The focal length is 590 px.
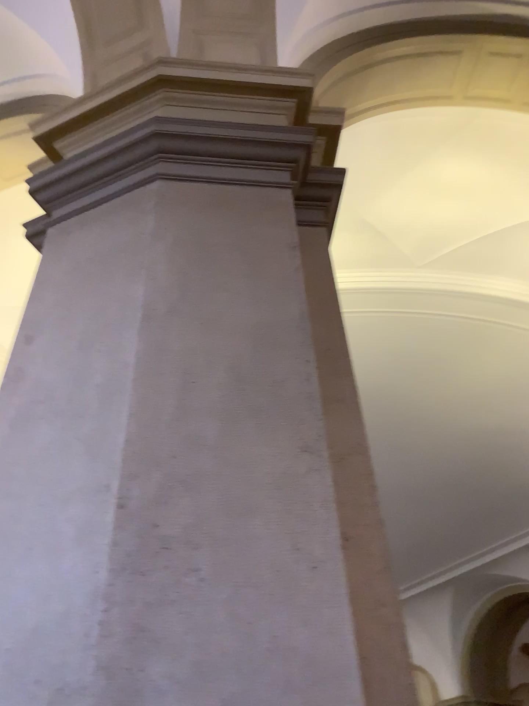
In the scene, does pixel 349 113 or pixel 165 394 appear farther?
pixel 349 113

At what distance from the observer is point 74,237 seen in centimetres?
240

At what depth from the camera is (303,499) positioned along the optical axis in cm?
149

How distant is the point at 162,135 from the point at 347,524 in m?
1.79

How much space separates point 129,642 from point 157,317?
3.17 feet

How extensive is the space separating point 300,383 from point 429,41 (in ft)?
11.6

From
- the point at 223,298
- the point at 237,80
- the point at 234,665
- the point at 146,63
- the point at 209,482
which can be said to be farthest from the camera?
the point at 146,63

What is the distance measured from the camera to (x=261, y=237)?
221 cm

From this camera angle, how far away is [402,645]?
1475 mm

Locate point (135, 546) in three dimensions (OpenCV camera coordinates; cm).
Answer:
(-30, 45, 137)

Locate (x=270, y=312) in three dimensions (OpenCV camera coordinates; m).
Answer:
(0.01, -0.13, 1.94)

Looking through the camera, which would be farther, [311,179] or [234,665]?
[311,179]

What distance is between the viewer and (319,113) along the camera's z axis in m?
3.03

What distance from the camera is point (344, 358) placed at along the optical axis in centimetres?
211

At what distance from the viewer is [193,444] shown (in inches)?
61.8

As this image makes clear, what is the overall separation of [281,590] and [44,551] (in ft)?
1.94

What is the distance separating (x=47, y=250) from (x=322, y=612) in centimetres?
185

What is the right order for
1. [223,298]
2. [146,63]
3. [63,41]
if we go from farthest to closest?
[63,41] → [146,63] → [223,298]

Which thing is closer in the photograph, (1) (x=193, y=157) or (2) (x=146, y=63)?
(1) (x=193, y=157)

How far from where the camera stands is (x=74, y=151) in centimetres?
288

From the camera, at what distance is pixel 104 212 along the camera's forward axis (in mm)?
2428

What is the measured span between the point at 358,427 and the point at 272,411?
1.23 ft

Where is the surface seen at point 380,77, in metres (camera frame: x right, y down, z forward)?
(0.83, -1.99, 4.27)
